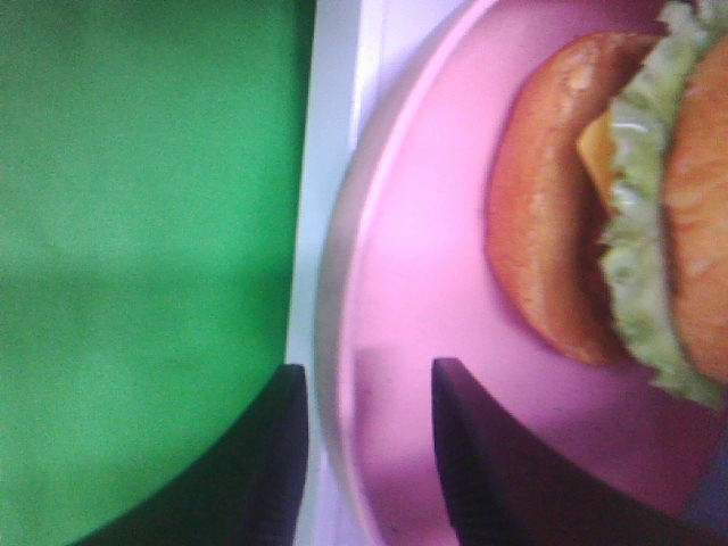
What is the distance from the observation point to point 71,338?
0.554 feet

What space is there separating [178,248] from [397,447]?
3.71 inches

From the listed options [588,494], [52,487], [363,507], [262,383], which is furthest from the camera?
[52,487]

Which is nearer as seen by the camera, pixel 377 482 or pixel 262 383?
pixel 262 383

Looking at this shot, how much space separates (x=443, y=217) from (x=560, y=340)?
57 millimetres

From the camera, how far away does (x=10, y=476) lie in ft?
0.531

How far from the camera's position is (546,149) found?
0.179 m

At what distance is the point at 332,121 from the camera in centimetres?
16.5

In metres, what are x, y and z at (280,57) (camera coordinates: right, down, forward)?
(-0.030, -0.068, 0.200)

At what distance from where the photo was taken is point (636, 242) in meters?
0.159

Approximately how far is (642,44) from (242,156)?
13.6 cm

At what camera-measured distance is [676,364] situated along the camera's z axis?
0.541ft

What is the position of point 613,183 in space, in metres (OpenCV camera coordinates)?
(0.071, -0.020, 0.163)

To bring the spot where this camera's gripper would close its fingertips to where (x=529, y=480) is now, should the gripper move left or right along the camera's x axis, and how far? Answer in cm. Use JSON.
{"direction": "right", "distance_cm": 2.2}

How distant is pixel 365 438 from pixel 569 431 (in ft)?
0.327

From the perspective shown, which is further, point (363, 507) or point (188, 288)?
point (188, 288)

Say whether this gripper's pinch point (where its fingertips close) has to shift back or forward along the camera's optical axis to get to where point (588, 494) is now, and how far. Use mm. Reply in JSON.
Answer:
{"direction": "back", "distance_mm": 46}

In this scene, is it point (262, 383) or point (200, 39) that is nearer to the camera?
point (262, 383)

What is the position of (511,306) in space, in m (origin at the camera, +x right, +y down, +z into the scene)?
(0.053, 0.020, 0.206)

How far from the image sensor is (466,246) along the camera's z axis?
0.192m

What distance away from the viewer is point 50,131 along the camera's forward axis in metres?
0.160

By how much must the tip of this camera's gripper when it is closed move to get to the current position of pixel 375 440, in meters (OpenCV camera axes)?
(0.003, 0.025, 0.051)

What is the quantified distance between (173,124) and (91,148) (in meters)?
0.025

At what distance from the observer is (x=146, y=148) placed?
0.176 meters

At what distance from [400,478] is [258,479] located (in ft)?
0.340

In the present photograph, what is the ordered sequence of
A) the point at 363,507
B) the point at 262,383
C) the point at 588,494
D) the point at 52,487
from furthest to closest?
the point at 52,487 → the point at 363,507 → the point at 262,383 → the point at 588,494

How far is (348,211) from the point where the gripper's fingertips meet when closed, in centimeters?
4.7
